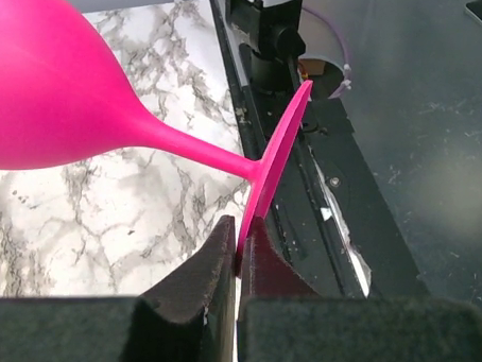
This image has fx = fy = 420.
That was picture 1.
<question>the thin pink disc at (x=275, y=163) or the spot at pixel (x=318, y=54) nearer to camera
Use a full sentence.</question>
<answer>Between the thin pink disc at (x=275, y=163) and the spot at pixel (x=318, y=54), the lens is nearest to the thin pink disc at (x=275, y=163).</answer>
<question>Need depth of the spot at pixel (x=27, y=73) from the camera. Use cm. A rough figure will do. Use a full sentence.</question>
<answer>From where the picture was taken, the spot at pixel (x=27, y=73) is about 14cm away.</answer>
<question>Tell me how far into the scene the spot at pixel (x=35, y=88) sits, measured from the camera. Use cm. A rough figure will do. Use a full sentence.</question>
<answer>The spot at pixel (x=35, y=88) appears at a camera distance of 14cm.</answer>
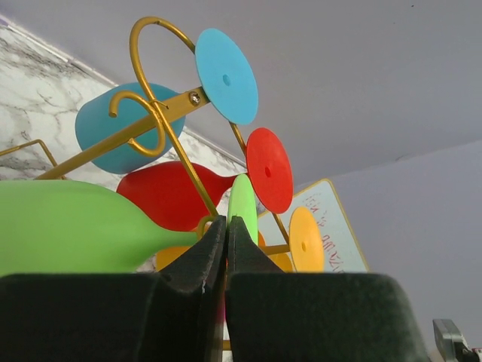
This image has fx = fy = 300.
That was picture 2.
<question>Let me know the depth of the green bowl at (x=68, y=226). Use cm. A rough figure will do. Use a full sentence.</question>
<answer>The scene depth at the green bowl at (x=68, y=226) is 16cm.</answer>
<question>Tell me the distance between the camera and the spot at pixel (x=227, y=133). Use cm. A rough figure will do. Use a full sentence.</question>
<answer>The spot at pixel (x=227, y=133) appears at a camera distance of 77cm.</answer>
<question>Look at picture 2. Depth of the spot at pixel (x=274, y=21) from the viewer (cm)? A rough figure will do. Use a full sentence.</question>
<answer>The spot at pixel (x=274, y=21) is at a depth of 45cm.</answer>
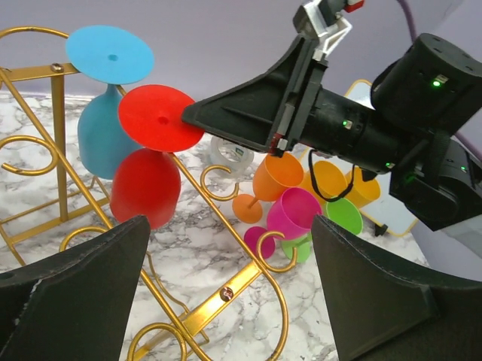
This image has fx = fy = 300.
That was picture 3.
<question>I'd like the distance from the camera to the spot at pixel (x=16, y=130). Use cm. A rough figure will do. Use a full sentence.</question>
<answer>The camera is separated from the spot at pixel (x=16, y=130) by 54cm.</answer>
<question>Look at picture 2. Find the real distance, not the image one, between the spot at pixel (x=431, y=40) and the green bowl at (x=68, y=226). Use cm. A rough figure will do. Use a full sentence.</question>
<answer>The actual distance between the spot at pixel (x=431, y=40) and the green bowl at (x=68, y=226) is close to 58cm.</answer>
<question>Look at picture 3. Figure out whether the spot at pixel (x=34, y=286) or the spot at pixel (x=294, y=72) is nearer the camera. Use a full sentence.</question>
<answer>Out of the spot at pixel (x=294, y=72) and the spot at pixel (x=34, y=286), closest to the camera is the spot at pixel (x=34, y=286).</answer>
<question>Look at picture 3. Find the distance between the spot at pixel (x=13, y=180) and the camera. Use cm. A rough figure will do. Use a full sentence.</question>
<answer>The camera's distance to the spot at pixel (x=13, y=180) comes out to 50cm.</answer>
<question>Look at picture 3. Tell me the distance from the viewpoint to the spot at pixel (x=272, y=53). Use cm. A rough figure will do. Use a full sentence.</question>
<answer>Measured from the camera, the spot at pixel (x=272, y=53) is 71cm away.</answer>
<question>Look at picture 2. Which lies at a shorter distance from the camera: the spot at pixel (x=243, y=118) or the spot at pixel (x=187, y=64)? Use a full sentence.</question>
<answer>Comparing the spot at pixel (x=243, y=118) with the spot at pixel (x=187, y=64), the nearer to the camera is the spot at pixel (x=243, y=118).</answer>
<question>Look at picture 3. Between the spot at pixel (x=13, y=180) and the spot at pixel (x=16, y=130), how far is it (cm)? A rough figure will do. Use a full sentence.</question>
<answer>The real-world distance between the spot at pixel (x=16, y=130) and the spot at pixel (x=13, y=180) is approximately 11cm.</answer>
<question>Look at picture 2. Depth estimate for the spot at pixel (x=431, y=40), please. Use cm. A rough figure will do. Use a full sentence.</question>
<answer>From where the picture was taken, the spot at pixel (x=431, y=40) is about 48cm away.</answer>
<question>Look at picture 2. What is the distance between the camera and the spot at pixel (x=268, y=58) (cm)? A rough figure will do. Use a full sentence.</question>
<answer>Measured from the camera, the spot at pixel (x=268, y=58) is 52cm away.</answer>
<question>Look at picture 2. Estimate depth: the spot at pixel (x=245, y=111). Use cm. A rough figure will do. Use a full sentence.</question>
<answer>The spot at pixel (x=245, y=111) is at a depth of 24cm.</answer>
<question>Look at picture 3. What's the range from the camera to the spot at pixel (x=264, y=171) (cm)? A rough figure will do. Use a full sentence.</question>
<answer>The camera's distance to the spot at pixel (x=264, y=171) comes out to 53cm.</answer>
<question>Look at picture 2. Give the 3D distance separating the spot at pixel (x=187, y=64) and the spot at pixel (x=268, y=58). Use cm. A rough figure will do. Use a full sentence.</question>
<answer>The segment joining the spot at pixel (x=187, y=64) and the spot at pixel (x=268, y=58) has a length of 15cm.</answer>
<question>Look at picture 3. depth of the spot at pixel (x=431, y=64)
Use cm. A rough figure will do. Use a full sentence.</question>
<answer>The spot at pixel (x=431, y=64) lies at roughly 21cm from the camera.</answer>
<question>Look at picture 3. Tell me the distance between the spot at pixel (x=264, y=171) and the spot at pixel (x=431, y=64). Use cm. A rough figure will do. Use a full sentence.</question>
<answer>In the real scene, the spot at pixel (x=264, y=171) and the spot at pixel (x=431, y=64) are separated by 34cm, point to point.</answer>
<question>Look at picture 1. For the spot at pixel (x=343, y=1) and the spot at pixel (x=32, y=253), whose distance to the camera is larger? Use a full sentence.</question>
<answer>From the camera's viewpoint, the farther of the spot at pixel (x=343, y=1) and the spot at pixel (x=32, y=253) is the spot at pixel (x=343, y=1).</answer>
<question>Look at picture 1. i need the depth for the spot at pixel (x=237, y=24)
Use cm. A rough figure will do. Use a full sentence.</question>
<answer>Looking through the camera, the spot at pixel (x=237, y=24) is about 48cm away.</answer>
